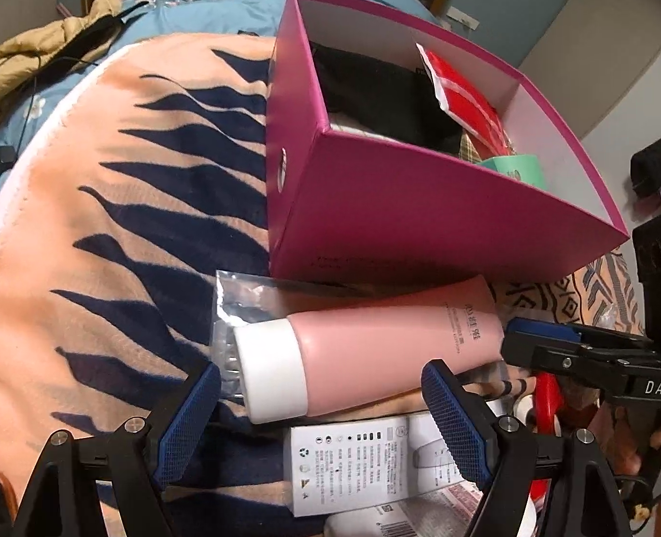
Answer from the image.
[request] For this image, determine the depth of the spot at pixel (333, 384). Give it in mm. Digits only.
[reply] 114
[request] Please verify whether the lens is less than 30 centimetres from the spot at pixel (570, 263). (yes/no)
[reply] yes
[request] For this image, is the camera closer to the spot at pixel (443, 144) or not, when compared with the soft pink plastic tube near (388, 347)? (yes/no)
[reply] no
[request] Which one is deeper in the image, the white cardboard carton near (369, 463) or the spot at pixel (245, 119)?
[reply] spot at pixel (245, 119)
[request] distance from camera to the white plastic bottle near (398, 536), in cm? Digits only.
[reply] 9.1
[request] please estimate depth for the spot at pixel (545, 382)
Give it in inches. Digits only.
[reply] 6.9
